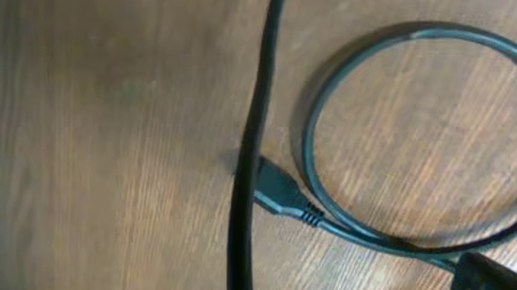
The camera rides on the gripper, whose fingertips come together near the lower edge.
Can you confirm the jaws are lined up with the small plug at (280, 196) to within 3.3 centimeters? no
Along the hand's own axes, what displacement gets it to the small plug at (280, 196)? right 2.7 centimeters / down 7.3 centimeters / forward 13.2 centimeters
